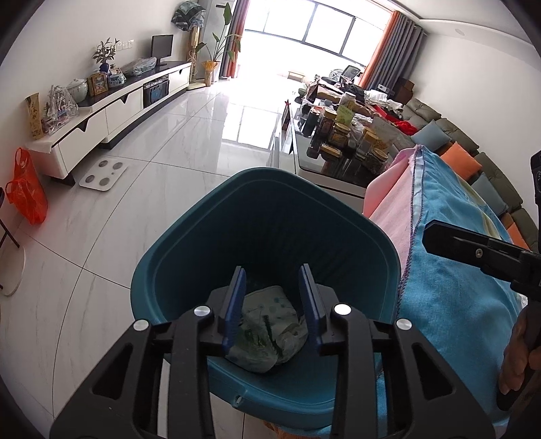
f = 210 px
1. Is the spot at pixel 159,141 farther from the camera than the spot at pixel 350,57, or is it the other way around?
The spot at pixel 350,57
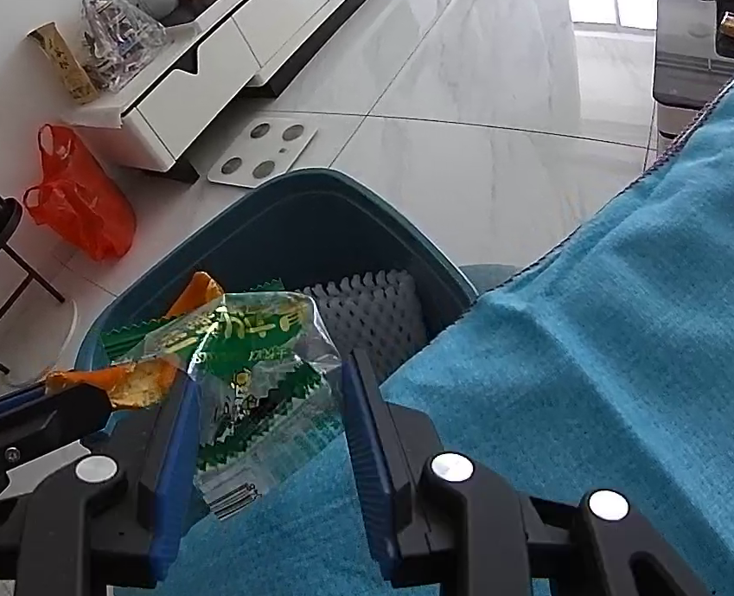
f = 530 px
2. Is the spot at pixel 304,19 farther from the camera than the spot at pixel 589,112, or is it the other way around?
The spot at pixel 304,19
